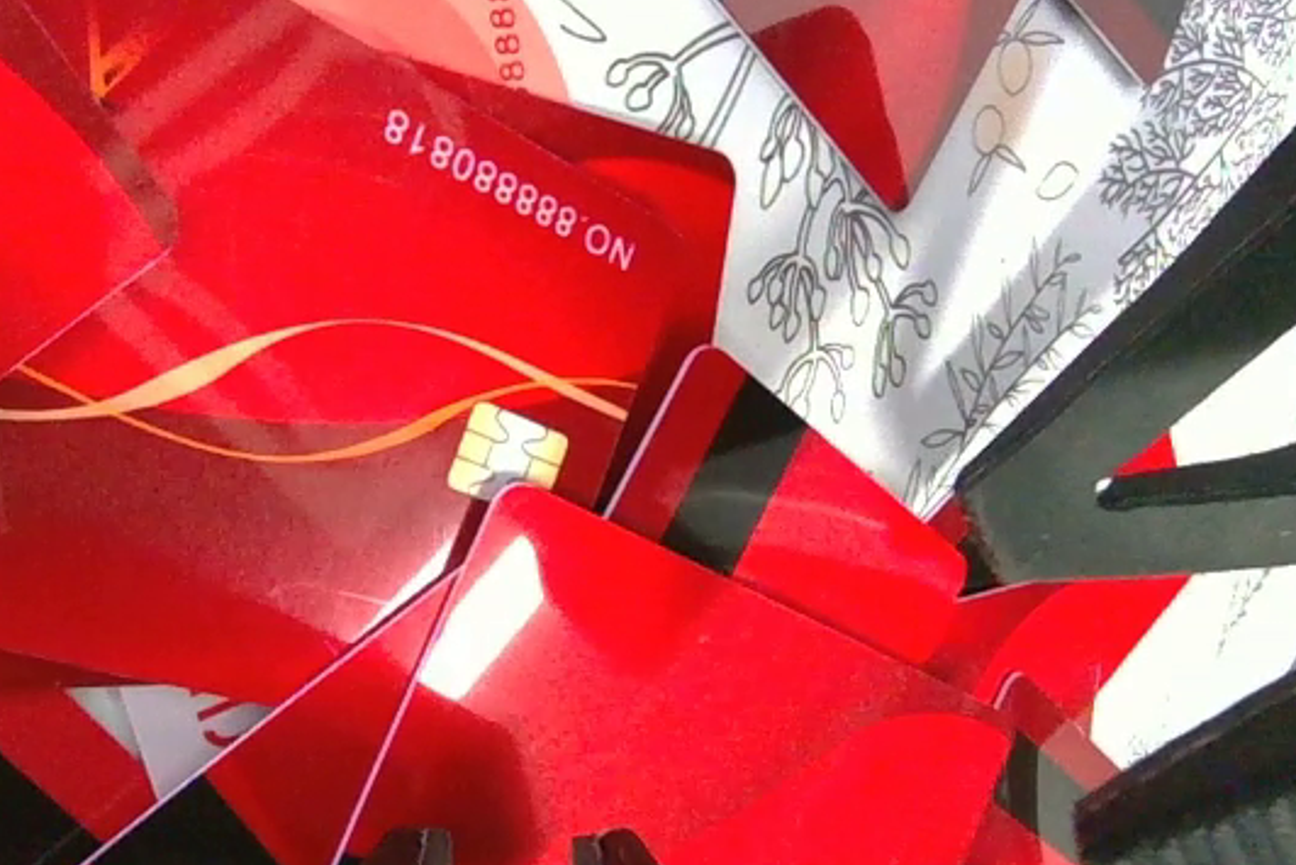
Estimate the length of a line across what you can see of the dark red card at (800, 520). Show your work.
Physical size ≈ 1.8 cm
Opposite edges: (765, 591), (836, 449)
Size in pixels = √((836 - 765)² + (591 - 449)²) = 159 px
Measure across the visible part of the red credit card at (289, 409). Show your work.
Physical size ≈ 5.4 cm
Opposite edges: (235, 696), (360, 45)
Size in pixels = √((360 - 235)² + (696 - 45)²) = 663 px
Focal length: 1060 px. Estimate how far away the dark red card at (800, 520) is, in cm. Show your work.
Depth = focal length × physical size / size in pixels = 1060 × 1.8 / 159 = 12.0 cm
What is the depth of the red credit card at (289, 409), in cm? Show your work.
Depth = focal length × physical size / size in pixels = 1060 × 5.4 / 663 = 8.6 cm
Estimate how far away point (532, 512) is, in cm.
9.8
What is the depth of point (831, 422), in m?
0.12
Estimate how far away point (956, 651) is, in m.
0.14
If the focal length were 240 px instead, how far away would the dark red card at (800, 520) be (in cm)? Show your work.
Depth = focal length × physical size / size in pixels = 240 × 1.8 / 159 = 2.7 cm
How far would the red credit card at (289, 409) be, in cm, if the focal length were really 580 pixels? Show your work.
Depth = focal length × physical size / size in pixels = 580 × 5.4 / 663 = 4.7 cm
